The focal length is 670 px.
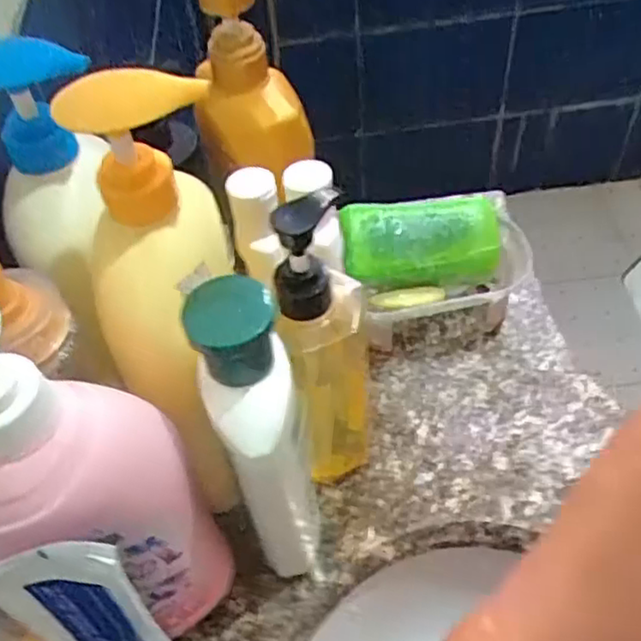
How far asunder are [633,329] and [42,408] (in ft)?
4.926

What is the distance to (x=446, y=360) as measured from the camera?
1.702 ft

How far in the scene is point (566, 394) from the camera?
0.489 meters

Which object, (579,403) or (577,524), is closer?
(577,524)

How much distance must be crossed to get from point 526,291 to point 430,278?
0.094 m

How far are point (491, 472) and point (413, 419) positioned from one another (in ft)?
0.216

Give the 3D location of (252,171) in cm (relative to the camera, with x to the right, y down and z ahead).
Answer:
(-3.9, -8.4, 38.0)

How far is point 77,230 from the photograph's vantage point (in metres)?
0.359

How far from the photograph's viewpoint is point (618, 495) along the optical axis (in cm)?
30.7

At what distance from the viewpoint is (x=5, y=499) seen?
25.4 centimetres

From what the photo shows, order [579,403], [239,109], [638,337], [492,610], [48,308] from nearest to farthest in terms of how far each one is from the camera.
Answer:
[48,308] < [492,610] < [239,109] < [579,403] < [638,337]

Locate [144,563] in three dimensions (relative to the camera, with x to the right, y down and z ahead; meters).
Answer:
(-0.086, 0.119, 0.329)

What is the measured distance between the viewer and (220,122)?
41.0 cm

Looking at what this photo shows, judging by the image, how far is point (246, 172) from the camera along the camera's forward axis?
0.380 meters

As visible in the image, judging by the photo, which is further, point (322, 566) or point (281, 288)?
point (322, 566)

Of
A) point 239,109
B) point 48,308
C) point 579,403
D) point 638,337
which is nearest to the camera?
point 48,308

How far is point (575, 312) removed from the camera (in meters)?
1.512

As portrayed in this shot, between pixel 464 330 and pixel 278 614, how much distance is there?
0.831ft

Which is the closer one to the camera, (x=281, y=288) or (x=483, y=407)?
(x=281, y=288)

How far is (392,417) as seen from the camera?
1.612ft

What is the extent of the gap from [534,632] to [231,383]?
0.194m

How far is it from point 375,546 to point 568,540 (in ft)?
0.480

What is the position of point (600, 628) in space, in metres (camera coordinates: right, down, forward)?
(0.133, 0.147, 0.320)
